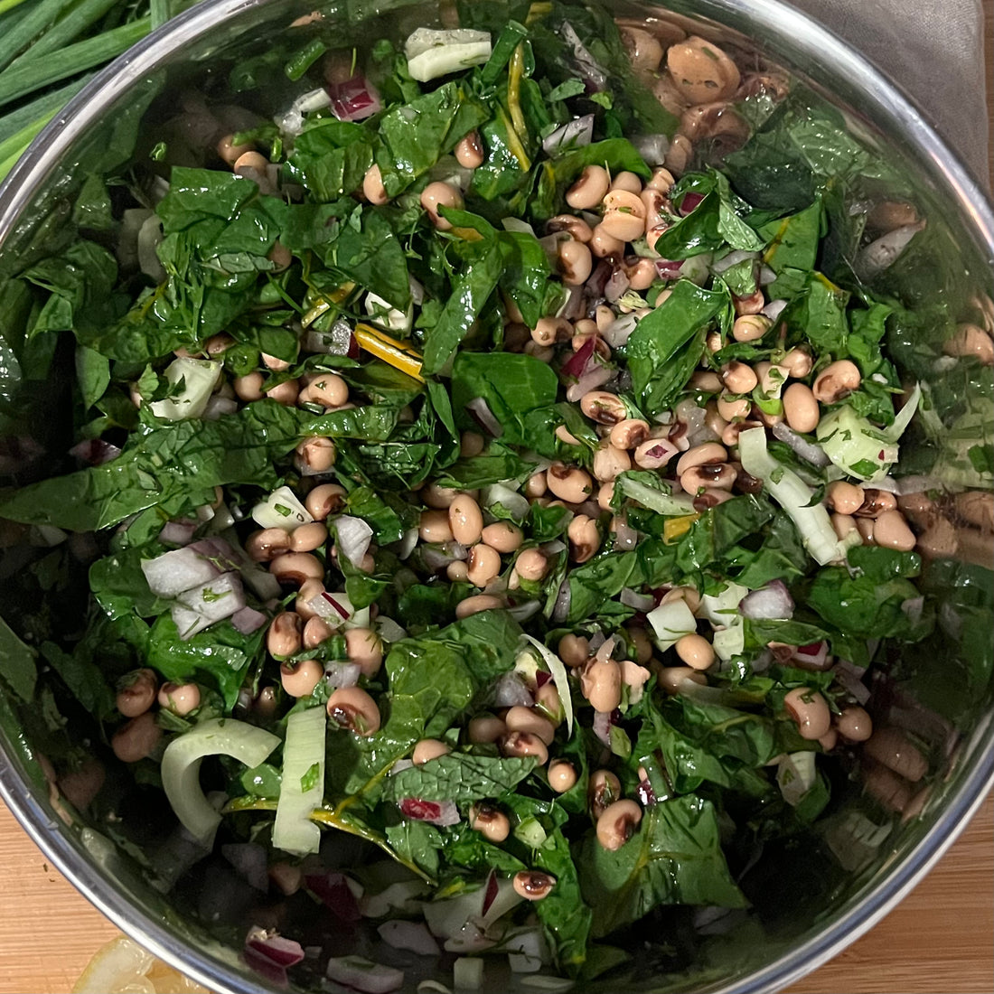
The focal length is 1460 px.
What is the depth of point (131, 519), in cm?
32.3
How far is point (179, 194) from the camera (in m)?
0.31
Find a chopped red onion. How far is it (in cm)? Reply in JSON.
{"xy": [429, 811], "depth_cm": 31.4}
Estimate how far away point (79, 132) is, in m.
0.29
